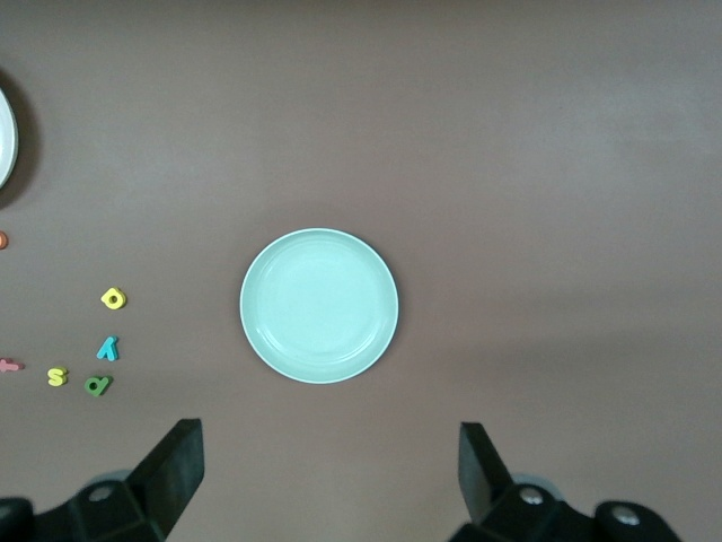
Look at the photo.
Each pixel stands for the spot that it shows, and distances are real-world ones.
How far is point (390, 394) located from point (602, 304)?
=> 30.5 cm
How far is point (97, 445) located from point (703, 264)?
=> 85.2 cm
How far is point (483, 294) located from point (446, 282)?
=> 5.1 cm
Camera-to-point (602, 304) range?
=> 57.2 cm
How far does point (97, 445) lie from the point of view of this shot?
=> 60.1 cm
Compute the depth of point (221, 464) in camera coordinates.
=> 60.5 cm
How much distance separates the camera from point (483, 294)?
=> 57.0 cm
